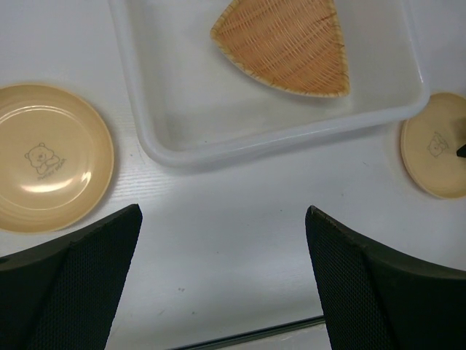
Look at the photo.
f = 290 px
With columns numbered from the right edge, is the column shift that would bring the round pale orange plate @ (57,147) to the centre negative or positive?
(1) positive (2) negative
(2)
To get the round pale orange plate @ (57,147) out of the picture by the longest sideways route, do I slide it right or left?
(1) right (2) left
(1)
